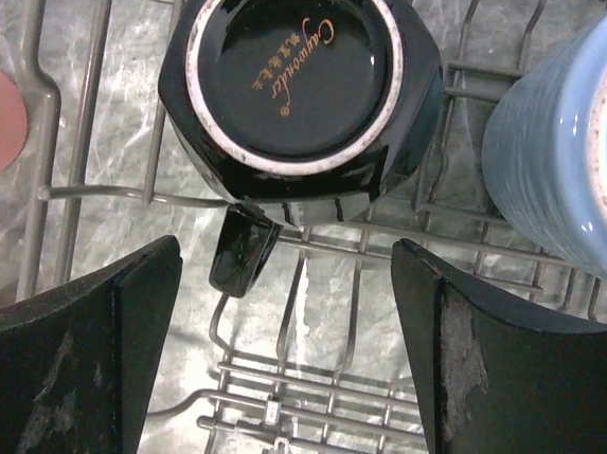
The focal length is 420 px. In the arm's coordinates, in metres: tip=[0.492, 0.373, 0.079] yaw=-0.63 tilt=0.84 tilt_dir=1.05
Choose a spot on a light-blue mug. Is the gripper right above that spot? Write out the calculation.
Light-blue mug: pixel (558, 137)
Spot straight below the gripper: (309, 224)
Error right in the picture ≈ 0.078 m
Error up in the picture ≈ 0.036 m
Picture right, in the arm's axes = (cos(yaw), sin(yaw)) = (cos(-0.63), sin(-0.63)) = (0.808, -0.589)
Picture up, in the arm's axes = (-sin(yaw), cos(yaw)) = (0.589, 0.808)
Move = error right × picture right + error up × picture up = 0.078 × (0.808, -0.589) + 0.036 × (0.589, 0.808) = (0.084, -0.017) m
New position = tip + move = (0.492, 0.373) + (0.084, -0.017) = (0.576, 0.356) m
Length of the move = √(0.084² + (-0.017)²) = 0.086 m
Lined up (within 0.02 m)? 0.086 ≥ 0.02, so no
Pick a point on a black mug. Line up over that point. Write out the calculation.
Black mug: pixel (301, 73)
Spot straight below the gripper: (309, 224)
Error right in the picture ≈ 0.009 m
Error up in the picture ≈ 0.047 m
Picture right, in the arm's axes = (cos(yaw), sin(yaw)) = (cos(-0.63), sin(-0.63)) = (0.808, -0.589)
Picture up, in the arm's axes = (-sin(yaw), cos(yaw)) = (0.589, 0.808)
Move = error right × picture right + error up × picture up = 0.009 × (0.808, -0.589) + 0.047 × (0.589, 0.808) = (0.035, 0.033) m
New position = tip + move = (0.492, 0.373) + (0.035, 0.033) = (0.527, 0.406) m
Length of the move = √(0.035² + 0.033²) = 0.048 m
Already lined up (within 0.02 m)? 0.048 ≥ 0.02, so no
